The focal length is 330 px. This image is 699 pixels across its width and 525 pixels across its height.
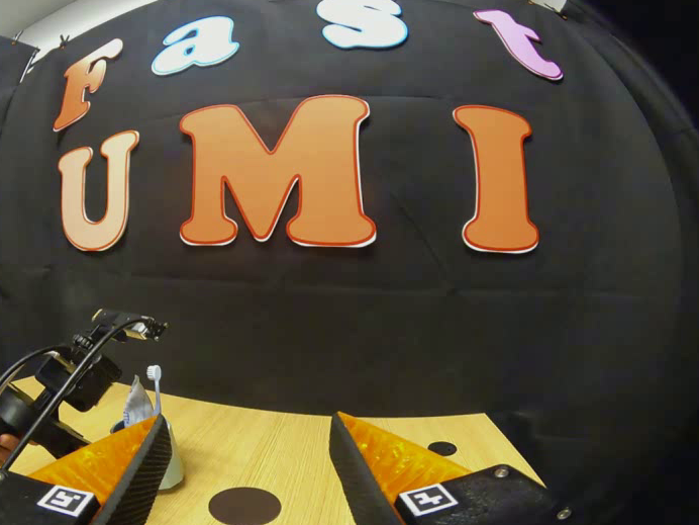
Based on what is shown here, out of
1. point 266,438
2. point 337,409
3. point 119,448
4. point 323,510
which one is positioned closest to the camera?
point 119,448

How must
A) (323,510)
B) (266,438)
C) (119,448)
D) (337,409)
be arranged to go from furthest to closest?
1. (337,409)
2. (266,438)
3. (323,510)
4. (119,448)

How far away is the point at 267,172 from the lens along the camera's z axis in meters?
0.53

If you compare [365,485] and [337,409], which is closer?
[365,485]

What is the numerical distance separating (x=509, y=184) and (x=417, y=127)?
0.19 m

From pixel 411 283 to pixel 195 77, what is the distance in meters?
0.65

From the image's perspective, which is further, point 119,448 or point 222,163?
point 222,163

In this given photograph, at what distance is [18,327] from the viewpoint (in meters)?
0.53

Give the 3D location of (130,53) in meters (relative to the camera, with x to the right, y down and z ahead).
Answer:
(-0.530, -0.701, 0.574)

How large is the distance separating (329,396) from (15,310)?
2.921 feet

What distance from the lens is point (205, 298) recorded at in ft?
1.86

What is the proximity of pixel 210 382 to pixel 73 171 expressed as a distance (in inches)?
27.49

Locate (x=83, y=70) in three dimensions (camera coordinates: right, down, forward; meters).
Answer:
(-0.734, -0.725, 0.577)

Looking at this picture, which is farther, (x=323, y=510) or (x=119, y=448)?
(x=323, y=510)

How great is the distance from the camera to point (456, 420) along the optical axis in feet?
1.88

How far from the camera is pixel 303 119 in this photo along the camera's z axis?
1.709ft

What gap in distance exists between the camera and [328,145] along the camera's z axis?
0.52m

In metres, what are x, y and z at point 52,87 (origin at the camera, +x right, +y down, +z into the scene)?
(-0.863, -0.695, 0.557)

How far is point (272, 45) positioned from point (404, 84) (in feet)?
0.97

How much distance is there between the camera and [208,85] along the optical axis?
1.785 ft

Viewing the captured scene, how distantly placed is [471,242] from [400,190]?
151 mm

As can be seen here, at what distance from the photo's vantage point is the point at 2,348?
48.5 centimetres

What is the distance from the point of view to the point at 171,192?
549mm
